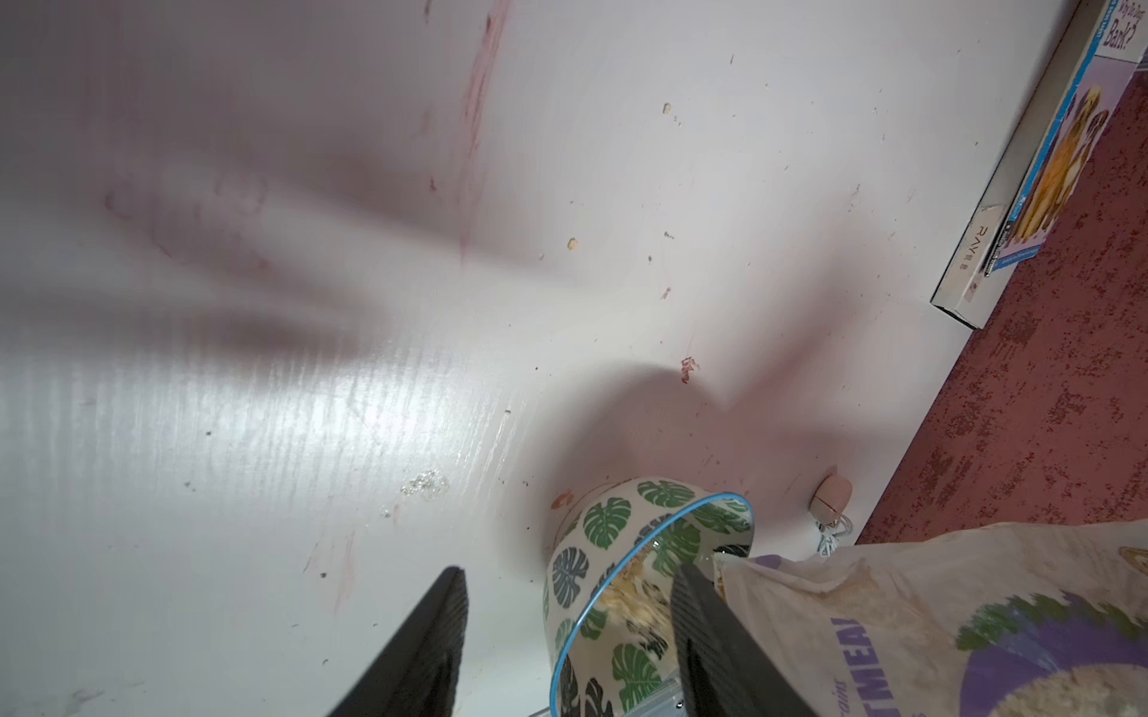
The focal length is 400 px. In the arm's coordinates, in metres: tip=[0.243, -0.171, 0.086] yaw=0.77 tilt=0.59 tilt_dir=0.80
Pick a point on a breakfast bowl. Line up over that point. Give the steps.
Breakfast bowl: at (597, 545)
Spot straight below the gripper: (459, 423)
Error right in the picture ≈ 0.036 m
Error up in the picture ≈ -0.046 m
Picture right, in the arm's axes = (cos(yaw), sin(yaw)) = (cos(0.77), sin(0.77)) = (0.718, 0.696)
Picture up, in the arm's axes = (-sin(yaw), cos(yaw)) = (-0.696, 0.718)
Move = error right · picture right + error up · picture up = 0.036 · (0.718, 0.696) + (-0.046) · (-0.696, 0.718) = (0.058, -0.008) m
Goal = tip + move = (0.243, -0.171) + (0.058, -0.008) = (0.301, -0.179) m
Distance to move = √(0.058² + (-0.008)²) = 0.059 m
Lined up to begin with (within 0.02 m)? 0.059 ≥ 0.02, so no
